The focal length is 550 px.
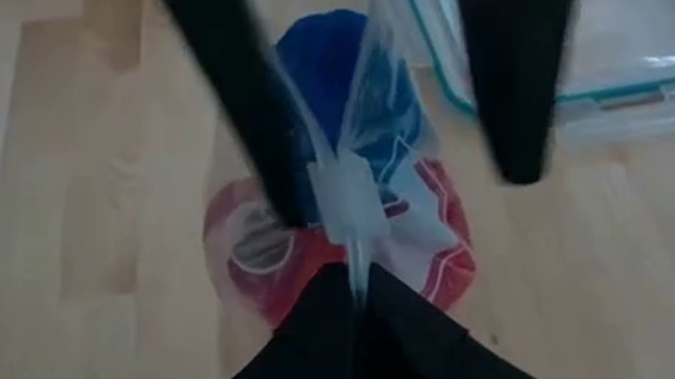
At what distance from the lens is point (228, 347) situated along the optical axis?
28.6 centimetres

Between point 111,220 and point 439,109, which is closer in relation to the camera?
point 111,220

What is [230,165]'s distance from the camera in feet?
1.104

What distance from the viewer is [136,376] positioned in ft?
0.904

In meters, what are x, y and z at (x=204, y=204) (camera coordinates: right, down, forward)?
(-0.079, 0.009, 0.323)

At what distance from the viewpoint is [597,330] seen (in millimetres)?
304

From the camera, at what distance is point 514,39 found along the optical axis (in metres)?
0.094

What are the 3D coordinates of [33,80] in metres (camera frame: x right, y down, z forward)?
(-0.205, -0.073, 0.357)

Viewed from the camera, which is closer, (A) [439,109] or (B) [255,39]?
(B) [255,39]

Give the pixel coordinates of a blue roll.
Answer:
(337, 70)

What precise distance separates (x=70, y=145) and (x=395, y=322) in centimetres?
31.6

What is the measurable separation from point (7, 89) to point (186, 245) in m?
0.171

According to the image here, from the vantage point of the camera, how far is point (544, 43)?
0.092 meters

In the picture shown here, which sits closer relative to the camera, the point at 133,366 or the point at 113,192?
the point at 133,366

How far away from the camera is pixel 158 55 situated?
37.4 cm

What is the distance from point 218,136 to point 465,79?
6.55 inches

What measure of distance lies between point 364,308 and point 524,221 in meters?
0.268

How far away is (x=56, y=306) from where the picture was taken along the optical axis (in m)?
0.289
